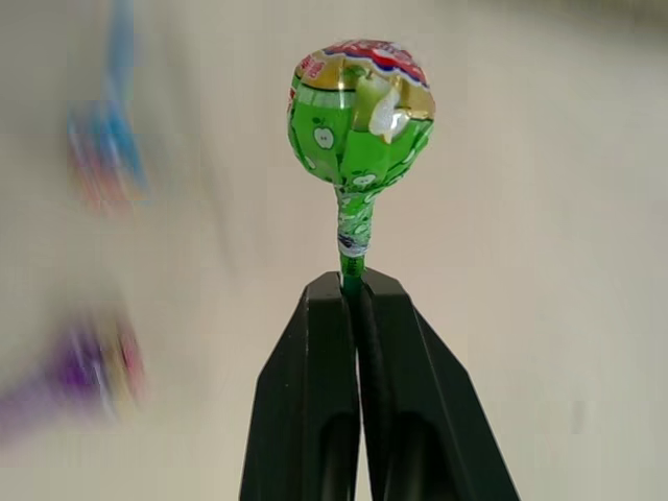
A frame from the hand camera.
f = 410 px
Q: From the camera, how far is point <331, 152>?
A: Approximately 79 mm.
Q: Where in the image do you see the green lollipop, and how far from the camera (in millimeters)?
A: <360, 103>, 74 mm
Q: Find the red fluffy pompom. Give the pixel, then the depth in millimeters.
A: This photo doesn't show any red fluffy pompom.
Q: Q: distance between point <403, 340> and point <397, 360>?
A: Around 4 mm, point to point.
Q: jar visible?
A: no
